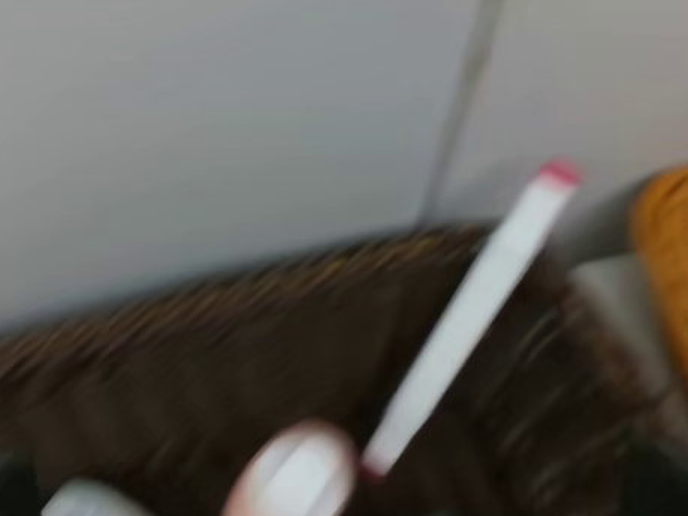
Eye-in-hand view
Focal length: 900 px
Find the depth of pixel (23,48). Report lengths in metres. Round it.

0.26

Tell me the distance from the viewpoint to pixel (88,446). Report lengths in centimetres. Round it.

37

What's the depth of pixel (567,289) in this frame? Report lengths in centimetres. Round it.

34

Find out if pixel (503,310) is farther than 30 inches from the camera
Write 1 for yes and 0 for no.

0

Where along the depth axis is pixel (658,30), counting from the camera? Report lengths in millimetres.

359

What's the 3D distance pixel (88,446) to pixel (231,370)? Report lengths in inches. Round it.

3

